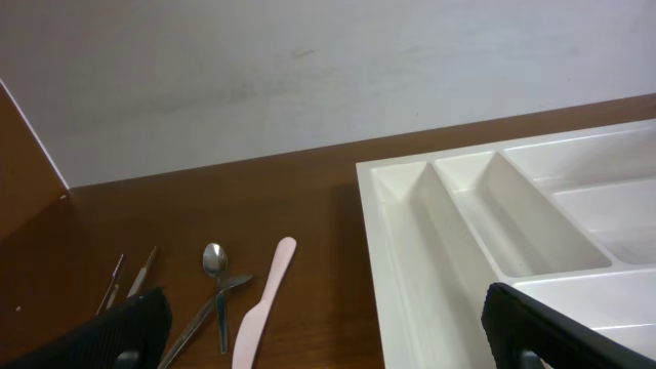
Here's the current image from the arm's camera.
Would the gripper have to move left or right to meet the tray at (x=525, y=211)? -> right
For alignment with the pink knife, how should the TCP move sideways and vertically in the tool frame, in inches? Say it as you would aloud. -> left: three inches, then down: seven inches
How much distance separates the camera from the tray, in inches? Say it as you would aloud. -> thirteen inches
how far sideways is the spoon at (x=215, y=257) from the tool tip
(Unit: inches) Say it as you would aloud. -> left: five inches
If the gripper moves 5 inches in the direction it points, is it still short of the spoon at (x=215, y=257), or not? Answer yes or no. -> yes
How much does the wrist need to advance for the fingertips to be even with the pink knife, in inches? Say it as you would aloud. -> six inches
